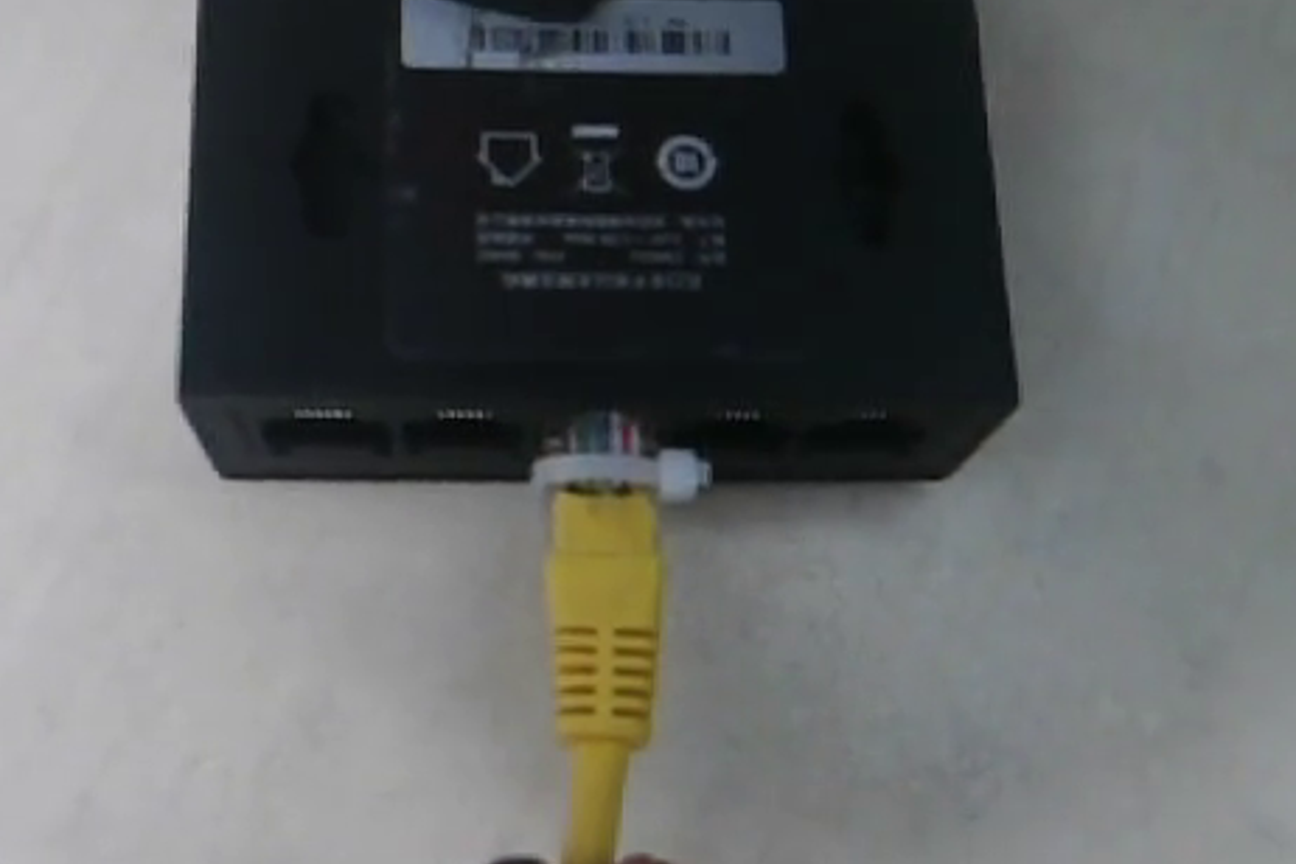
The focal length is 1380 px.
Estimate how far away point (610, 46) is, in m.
0.145
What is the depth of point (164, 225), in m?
0.163
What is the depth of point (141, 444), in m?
0.157
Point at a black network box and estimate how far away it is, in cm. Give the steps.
Pixel: (685, 203)
Endpoints: (192, 228), (997, 228)
Apparent size = 997 − 192 = 805 px
Actual size ≈ 8.3 cm
Distance = focal length × actual size ÷ apparent size = 1380 × 8.3 ÷ 805 = 14.2 cm
